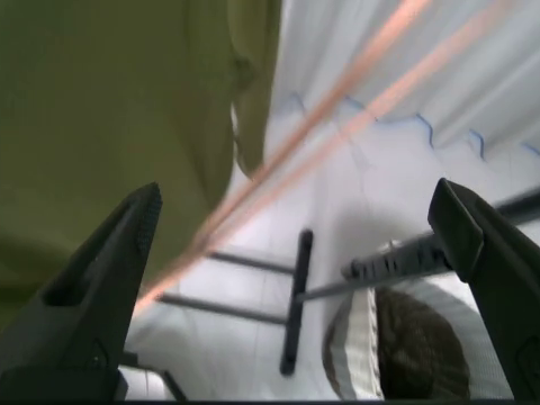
Give me the depth of the point at (431, 124).
A. 200 centimetres
B. 124 centimetres
C. 77 centimetres
D. 323 centimetres
B.
How far from the camera would you say the point at (416, 345) is?
A. 98 centimetres
B. 54 centimetres
A.
Depth to the point at (353, 119), please.
A. 192 centimetres
B. 123 centimetres
B.
